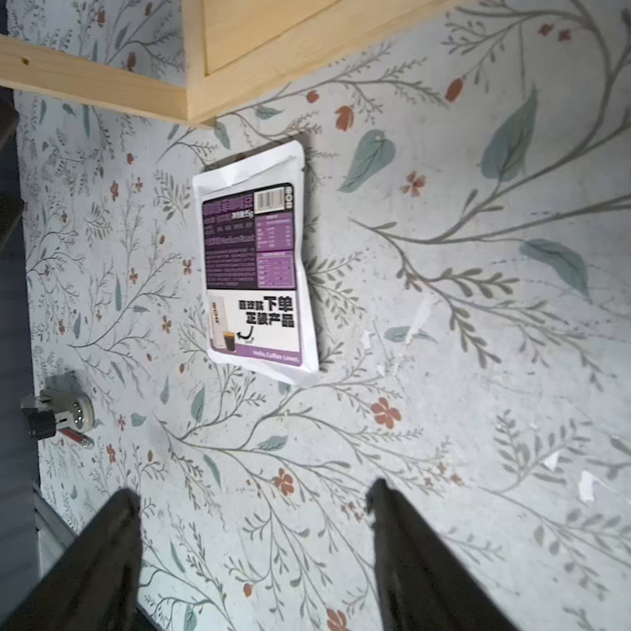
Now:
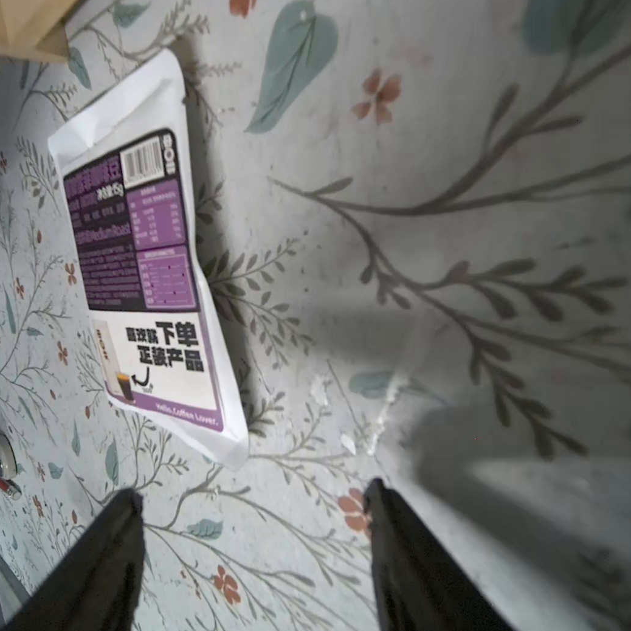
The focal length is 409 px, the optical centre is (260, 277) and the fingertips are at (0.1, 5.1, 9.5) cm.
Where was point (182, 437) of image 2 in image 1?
[269, 374]
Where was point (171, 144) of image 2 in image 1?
[291, 192]
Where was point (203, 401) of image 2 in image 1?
[290, 346]
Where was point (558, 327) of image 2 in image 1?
[490, 301]
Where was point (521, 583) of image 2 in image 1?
[469, 437]
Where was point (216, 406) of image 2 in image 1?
[299, 349]
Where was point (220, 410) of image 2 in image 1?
[302, 352]
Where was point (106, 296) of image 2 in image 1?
[226, 280]
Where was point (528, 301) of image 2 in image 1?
[478, 288]
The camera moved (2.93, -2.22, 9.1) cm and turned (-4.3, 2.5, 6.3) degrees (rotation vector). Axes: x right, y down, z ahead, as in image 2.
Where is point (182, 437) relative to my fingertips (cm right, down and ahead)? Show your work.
In image 1: (269, 374)
Lens distortion: small
Corrected for the turn = (269, 374) rotated by (4.3, -2.5, -6.3) degrees = (260, 342)
Disparity in y = 342 − 437 = -95 px
Pixels from centre = 342 − 277 = 65 px
Depth = (focal length × move down − pixels from centre × move ahead) / disparity = (409 × (-2.22) − 65 × 9.1) / (-95) = (-907.98 − 591.5) / (-95) = -1499.48 / (-95) = 15.8 cm
Right of the camera ≈ -3.0 cm
Down from the camera ≈ 5.8 cm
Offset = (right, down, depth) − fingertips = (-3.0, 5.8, 15.8) − (0.1, 5.1, 9.5) = (-3.1, 0.7, 6.3) cm
Between the fingers? no
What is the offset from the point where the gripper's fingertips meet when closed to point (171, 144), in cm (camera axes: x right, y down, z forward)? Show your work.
In image 1: (291, 192)
Lens distortion: small
Corrected for the turn = (291, 192) rotated by (4.3, -2.5, -6.3) degrees = (262, 158)
Disparity in x = 262 − 171 = 91 px
Pixels from centre = 262 − 260 = 2 px
Depth = (focal length × move right − pixels from centre × move ahead) / disparity = (409 × 2.93 − 2 × 9.1) / 91 = (1198.37 − 18.2) / 91 = 1180.17 / 91 = 13.0 cm
Right of the camera ≈ -2.8 cm
Down from the camera ≈ -3.9 cm
Offset = (right, down, depth) − fingertips = (-2.8, -3.9, 13.0) − (0.1, 5.1, 9.5) = (-2.9, -9.0, 3.5) cm
Between the fingers? no
